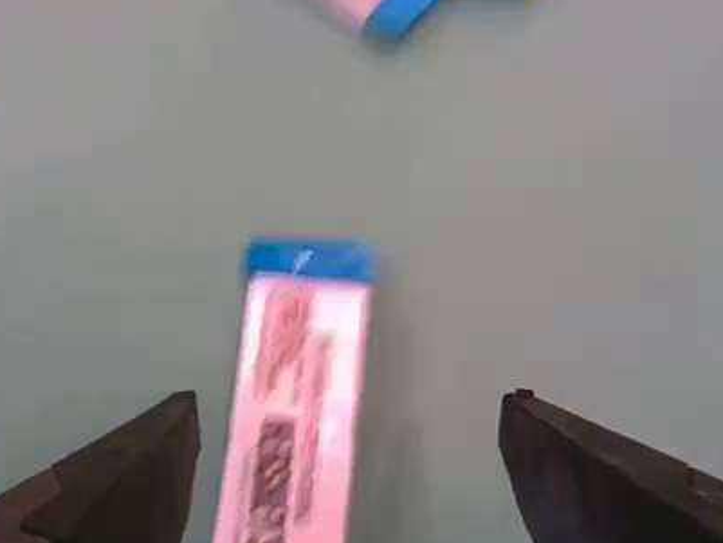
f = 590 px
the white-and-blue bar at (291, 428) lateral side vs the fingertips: left
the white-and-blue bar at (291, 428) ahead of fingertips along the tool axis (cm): 2.6
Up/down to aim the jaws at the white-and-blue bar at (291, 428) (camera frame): down
